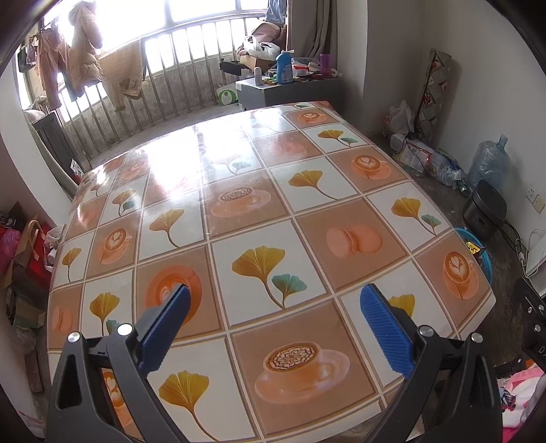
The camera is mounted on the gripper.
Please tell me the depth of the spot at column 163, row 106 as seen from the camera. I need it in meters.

1.729

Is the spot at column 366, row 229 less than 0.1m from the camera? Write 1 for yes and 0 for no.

0

